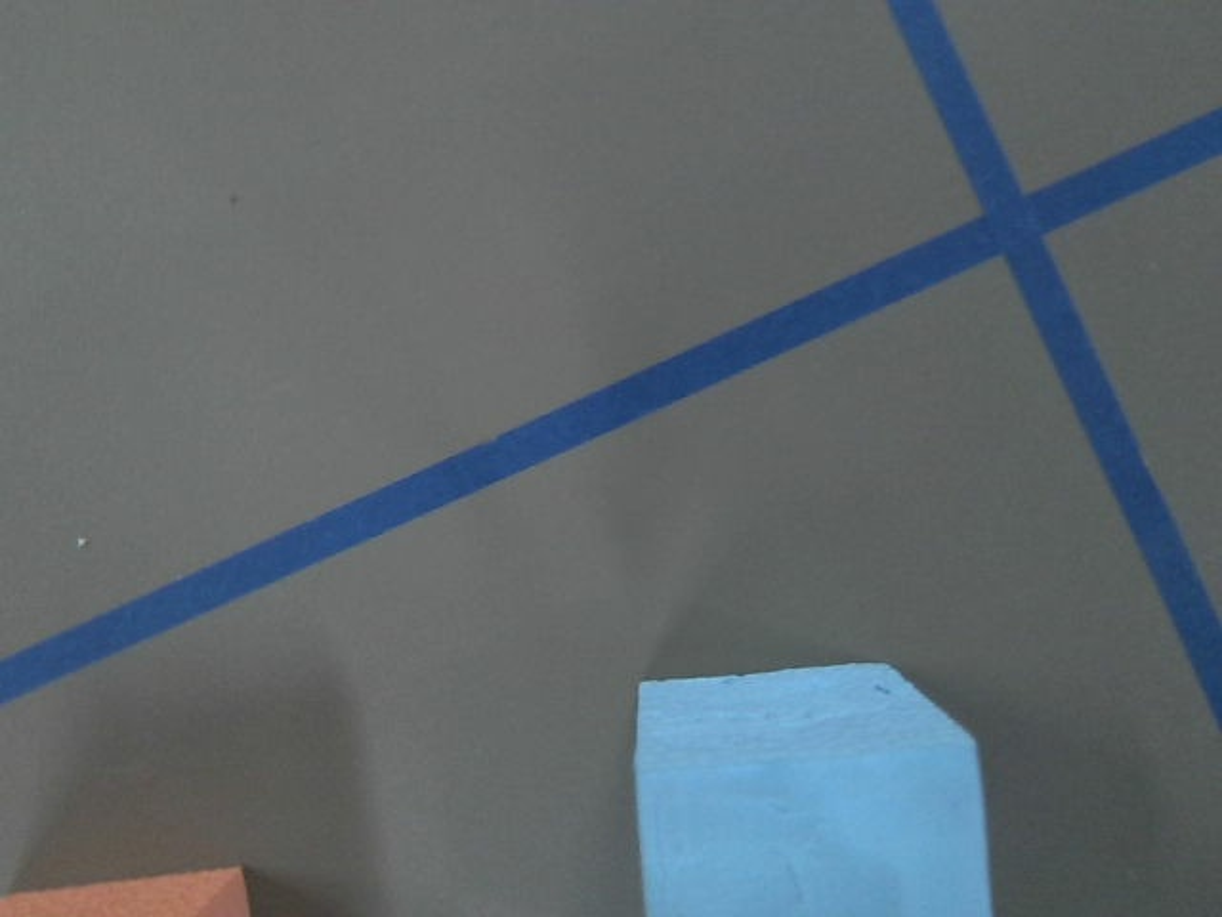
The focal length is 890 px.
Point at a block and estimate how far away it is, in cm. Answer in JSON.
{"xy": [814, 793], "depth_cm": 15.0}
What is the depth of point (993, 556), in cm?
20.8
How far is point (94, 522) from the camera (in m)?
0.212
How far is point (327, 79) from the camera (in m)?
0.208
